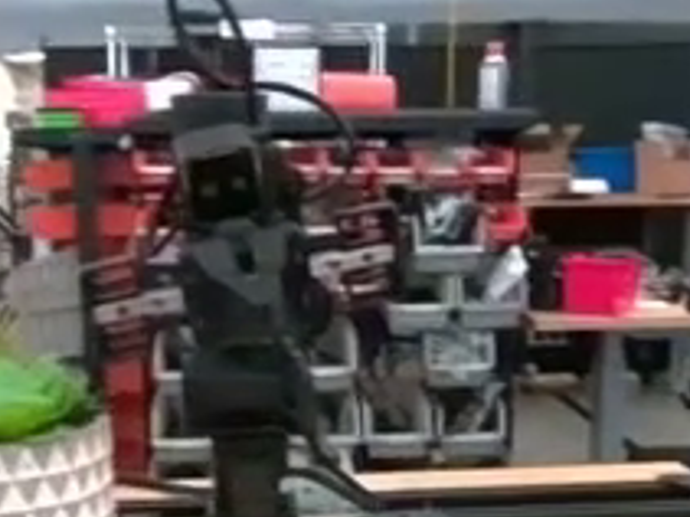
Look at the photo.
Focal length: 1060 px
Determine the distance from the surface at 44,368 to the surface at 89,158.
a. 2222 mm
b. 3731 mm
a
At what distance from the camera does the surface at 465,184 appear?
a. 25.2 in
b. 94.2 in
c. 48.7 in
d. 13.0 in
b
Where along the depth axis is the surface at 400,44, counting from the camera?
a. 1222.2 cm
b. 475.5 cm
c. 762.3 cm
b
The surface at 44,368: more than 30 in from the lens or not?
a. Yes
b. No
b
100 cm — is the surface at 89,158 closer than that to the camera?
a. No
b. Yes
a
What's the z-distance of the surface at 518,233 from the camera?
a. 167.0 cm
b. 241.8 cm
b
